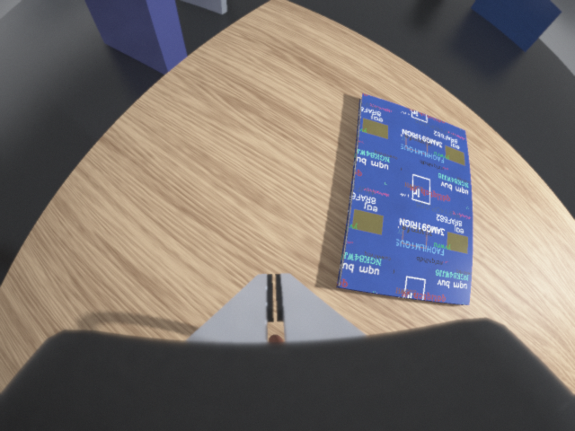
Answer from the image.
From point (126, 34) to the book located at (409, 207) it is 165.1 cm.
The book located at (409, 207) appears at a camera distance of 27.3 cm.
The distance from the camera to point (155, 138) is 27.9 cm.
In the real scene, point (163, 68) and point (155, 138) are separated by 130.6 cm, point to point.
